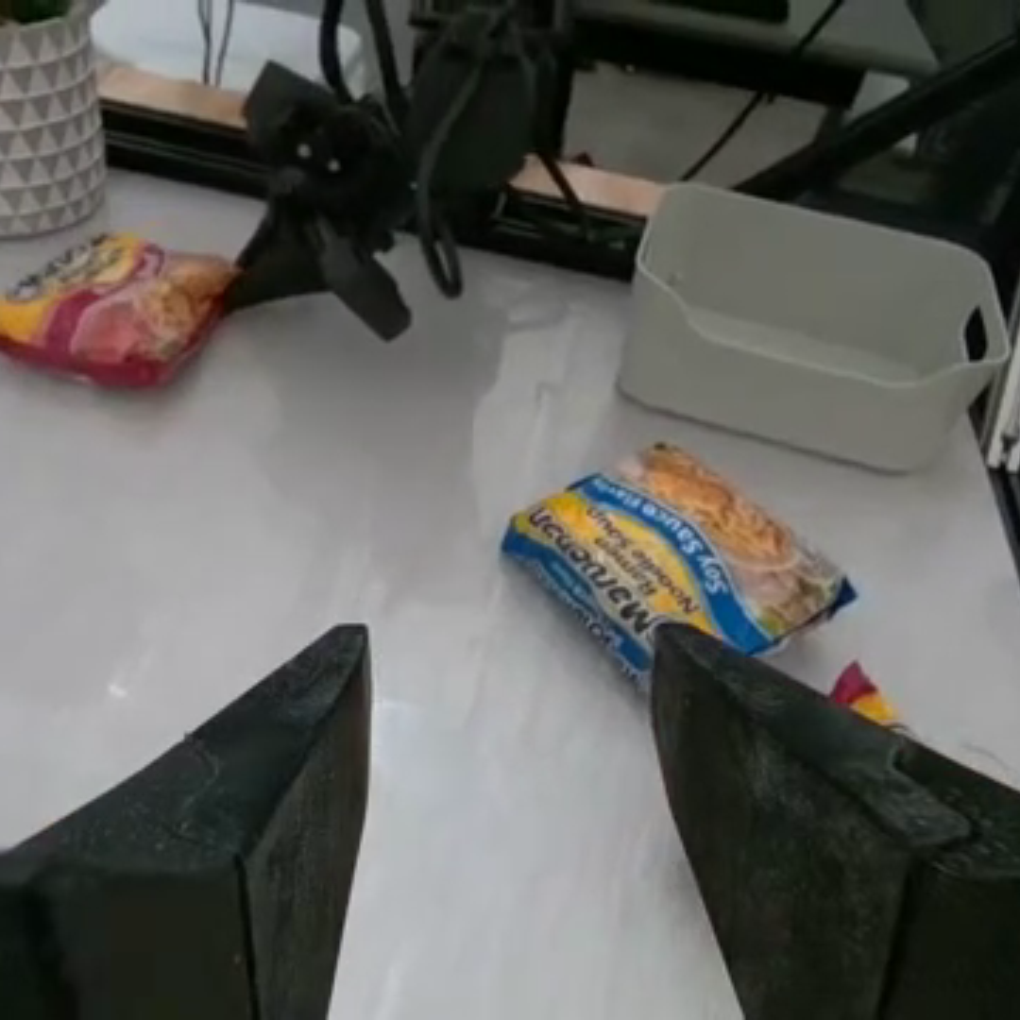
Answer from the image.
Q: Please work out how wide the grey bin at (876, 301) is.
A: 544 millimetres B: 183 millimetres C: 316 millimetres D: 106 millimetres
A: B
Q: checking depth order, the blue-and-yellow packet at (650, 548) or the grey bin at (876, 301) nearer the camera?
A: the blue-and-yellow packet B: the grey bin
A: A
